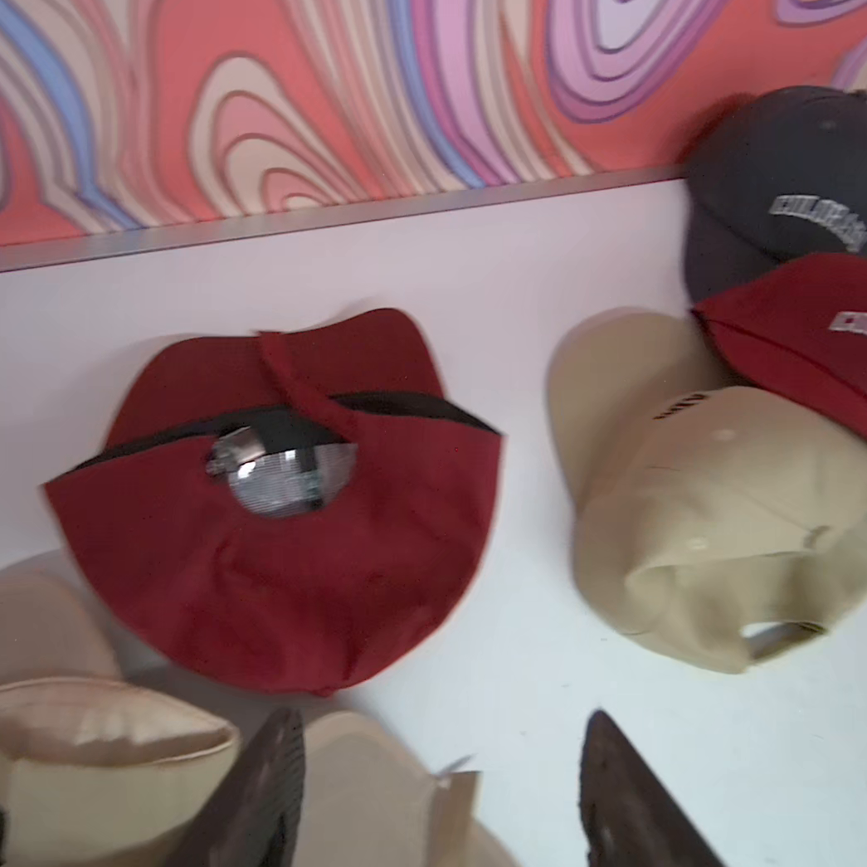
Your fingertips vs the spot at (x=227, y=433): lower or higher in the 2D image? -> Lower.
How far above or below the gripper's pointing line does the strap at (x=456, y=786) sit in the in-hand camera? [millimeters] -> Down: 202 mm.
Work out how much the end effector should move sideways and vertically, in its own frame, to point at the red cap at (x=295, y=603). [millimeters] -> Left: 72 mm, then down: 118 mm.
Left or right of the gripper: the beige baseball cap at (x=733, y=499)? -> Right.
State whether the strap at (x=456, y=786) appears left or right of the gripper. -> Right.
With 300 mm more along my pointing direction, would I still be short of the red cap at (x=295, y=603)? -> No.
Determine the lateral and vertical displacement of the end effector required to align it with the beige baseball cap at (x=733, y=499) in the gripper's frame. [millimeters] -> Right: 157 mm, then down: 76 mm.
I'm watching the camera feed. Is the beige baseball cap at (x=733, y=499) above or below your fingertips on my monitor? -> Above.
